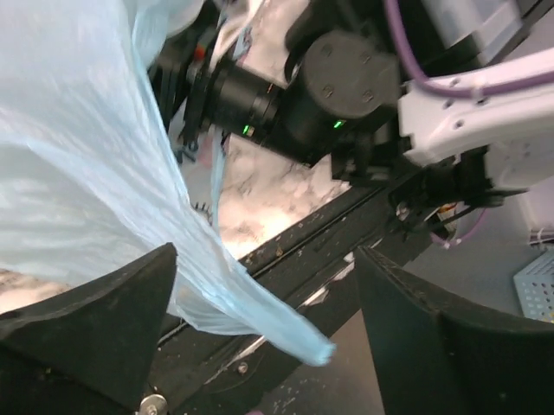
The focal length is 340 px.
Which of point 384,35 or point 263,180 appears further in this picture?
point 263,180

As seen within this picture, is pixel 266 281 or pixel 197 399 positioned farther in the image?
pixel 266 281

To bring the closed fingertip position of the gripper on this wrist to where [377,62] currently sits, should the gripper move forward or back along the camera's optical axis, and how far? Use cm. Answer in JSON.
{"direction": "forward", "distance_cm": 6.4}

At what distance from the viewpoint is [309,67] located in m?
0.200

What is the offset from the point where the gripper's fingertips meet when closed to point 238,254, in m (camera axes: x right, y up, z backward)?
(-0.041, -0.031, -0.245)

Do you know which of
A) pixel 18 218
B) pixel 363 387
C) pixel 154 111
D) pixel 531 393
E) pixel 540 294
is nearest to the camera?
pixel 531 393

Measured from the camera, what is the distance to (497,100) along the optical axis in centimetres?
23.3

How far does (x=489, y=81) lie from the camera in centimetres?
23.4

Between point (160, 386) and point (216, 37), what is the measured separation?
0.321m

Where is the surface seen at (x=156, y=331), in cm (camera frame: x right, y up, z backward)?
(-4.6, -4.4, -12.5)

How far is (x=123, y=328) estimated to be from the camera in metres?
0.099

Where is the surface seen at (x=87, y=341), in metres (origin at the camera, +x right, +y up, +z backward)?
(-0.046, -0.031, -0.081)

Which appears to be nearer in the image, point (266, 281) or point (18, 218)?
point (18, 218)

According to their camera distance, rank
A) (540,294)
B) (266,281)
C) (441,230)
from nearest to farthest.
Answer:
1. (266,281)
2. (441,230)
3. (540,294)

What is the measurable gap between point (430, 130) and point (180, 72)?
18.7cm

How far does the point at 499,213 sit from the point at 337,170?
562 mm

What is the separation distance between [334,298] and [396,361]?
363 mm

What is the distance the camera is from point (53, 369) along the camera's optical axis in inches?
2.71

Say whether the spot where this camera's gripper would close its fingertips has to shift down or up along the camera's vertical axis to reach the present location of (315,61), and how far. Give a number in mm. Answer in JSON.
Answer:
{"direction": "up", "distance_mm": 108}

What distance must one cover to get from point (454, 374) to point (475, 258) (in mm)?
657

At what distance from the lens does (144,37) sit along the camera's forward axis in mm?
211

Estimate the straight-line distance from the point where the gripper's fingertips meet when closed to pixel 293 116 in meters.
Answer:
0.115

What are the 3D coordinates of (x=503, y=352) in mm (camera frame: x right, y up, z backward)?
(35, -22, -52)

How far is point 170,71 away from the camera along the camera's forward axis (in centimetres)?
21.9

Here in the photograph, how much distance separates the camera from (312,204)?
1.496 ft

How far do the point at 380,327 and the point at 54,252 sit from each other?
29.7 centimetres

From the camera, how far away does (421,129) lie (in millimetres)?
262
